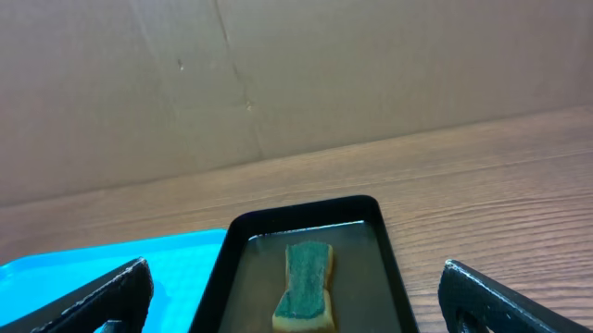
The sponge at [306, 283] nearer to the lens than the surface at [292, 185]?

yes

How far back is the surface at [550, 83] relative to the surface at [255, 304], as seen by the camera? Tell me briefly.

9.3 inches farther.

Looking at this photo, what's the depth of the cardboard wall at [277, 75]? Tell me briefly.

Maybe 22.7 inches.

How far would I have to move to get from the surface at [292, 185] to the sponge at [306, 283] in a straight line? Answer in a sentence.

It comes to 9.9 inches.

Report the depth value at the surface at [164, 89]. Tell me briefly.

Around 23.6 inches.

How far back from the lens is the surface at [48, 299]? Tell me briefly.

Somewhere near 15.5 inches.

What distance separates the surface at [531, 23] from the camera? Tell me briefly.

Around 19.9 inches.

